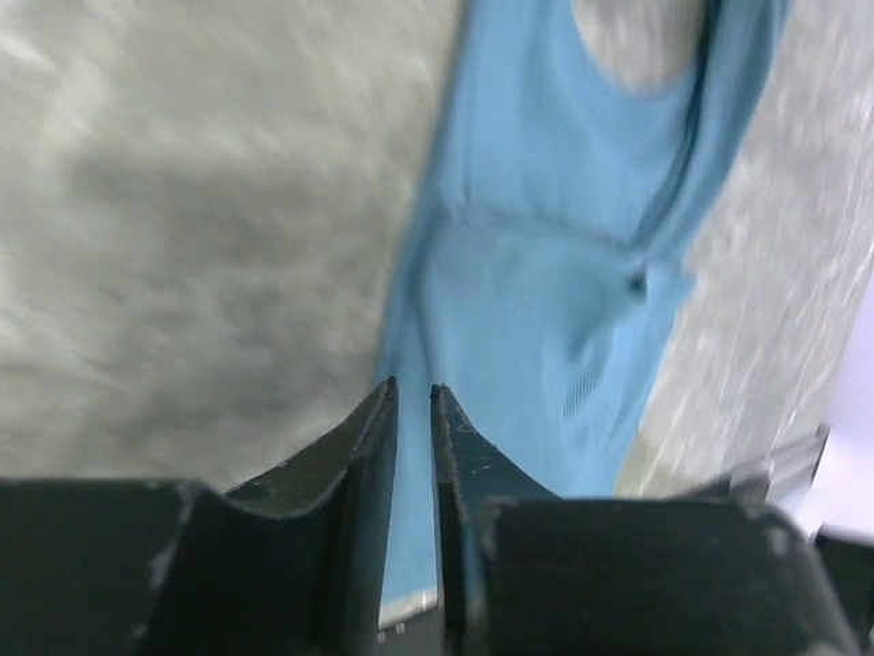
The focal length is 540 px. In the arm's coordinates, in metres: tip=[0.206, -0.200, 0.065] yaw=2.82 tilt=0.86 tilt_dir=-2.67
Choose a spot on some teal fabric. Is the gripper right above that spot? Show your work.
Teal fabric: pixel (571, 185)
Spot straight below the gripper: (321, 344)
Offset right in the picture ~ 0.127 m
Offset up in the picture ~ 0.053 m
Picture right, in the arm's axes = (cos(yaw), sin(yaw)) = (cos(2.82), sin(2.82)) = (-0.949, 0.316)
Picture up, in the arm's axes = (-sin(yaw), cos(yaw)) = (-0.316, -0.949)
Move = offset right * picture right + offset up * picture up = 0.127 * (-0.949, 0.316) + 0.053 * (-0.316, -0.949) = (-0.137, -0.010) m
Goal = tip + move = (0.206, -0.200) + (-0.137, -0.010) = (0.069, -0.210) m
Length of the move = sqrt((-0.137)**2 + (-0.010)**2) = 0.137 m
Lined up (within 0.02 m)? 0.137 >= 0.02, so no
